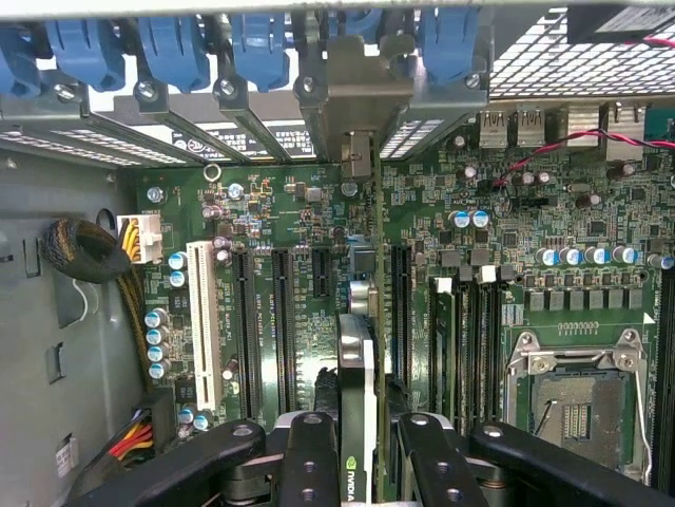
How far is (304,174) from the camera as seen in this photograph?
21.3 cm

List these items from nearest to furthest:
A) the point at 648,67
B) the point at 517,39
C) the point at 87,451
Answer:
the point at 517,39 < the point at 648,67 < the point at 87,451

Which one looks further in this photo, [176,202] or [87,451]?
[176,202]

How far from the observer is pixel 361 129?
13.3 centimetres

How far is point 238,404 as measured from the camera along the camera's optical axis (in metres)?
0.224

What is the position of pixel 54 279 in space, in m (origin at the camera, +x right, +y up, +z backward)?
(-0.111, -0.008, -0.162)

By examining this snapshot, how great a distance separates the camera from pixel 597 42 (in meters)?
0.087

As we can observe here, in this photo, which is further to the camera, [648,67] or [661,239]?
[661,239]

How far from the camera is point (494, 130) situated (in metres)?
0.195

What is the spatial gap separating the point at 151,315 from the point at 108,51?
0.490 feet

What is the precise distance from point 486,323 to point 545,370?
0.135 feet

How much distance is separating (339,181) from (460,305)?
0.296 ft

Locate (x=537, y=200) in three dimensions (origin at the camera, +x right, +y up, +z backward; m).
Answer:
(0.100, 0.029, -0.206)

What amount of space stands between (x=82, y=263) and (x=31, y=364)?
4.0cm

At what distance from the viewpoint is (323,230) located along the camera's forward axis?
21.5 centimetres

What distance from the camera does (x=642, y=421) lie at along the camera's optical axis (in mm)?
225

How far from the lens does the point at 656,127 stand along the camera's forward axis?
206mm
